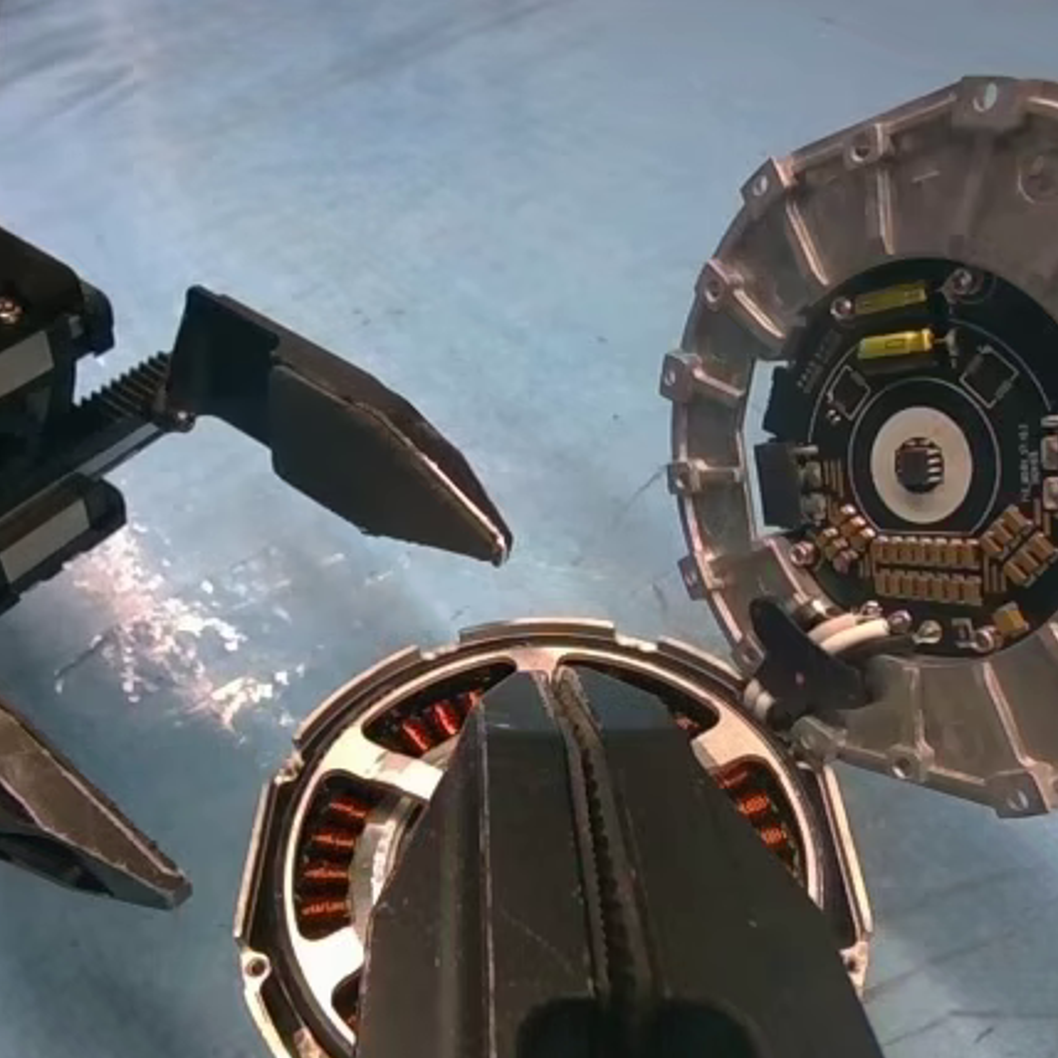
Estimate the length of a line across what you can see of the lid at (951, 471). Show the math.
Physical size ≈ 8.8 cm
Edge pixels: (951, 87), (951, 792)
Apparent size = 792 - 87 = 705 px
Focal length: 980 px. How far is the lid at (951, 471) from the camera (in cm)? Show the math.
Depth = focal length * physical size / apparent size = 980 * 8.8 / 705 = 12.2 cm
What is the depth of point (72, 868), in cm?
12.1
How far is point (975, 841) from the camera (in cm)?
17.6
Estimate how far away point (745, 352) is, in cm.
15.2
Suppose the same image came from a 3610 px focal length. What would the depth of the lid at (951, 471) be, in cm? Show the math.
Depth = focal length * physical size / apparent size = 3610 * 8.8 / 705 = 45.1 cm
